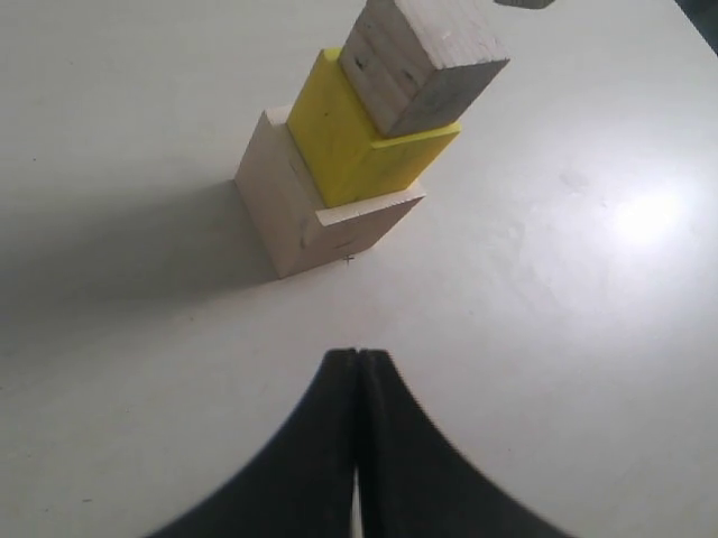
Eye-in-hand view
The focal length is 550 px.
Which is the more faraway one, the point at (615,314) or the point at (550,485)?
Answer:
The point at (615,314)
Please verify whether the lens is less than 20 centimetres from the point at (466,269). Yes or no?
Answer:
No
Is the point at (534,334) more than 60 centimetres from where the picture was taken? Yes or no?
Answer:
No
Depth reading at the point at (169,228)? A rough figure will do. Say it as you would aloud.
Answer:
Thirty-five centimetres
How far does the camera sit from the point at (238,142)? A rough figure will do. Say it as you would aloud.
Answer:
Forty centimetres
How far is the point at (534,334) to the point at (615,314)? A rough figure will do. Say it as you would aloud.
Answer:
Ten centimetres
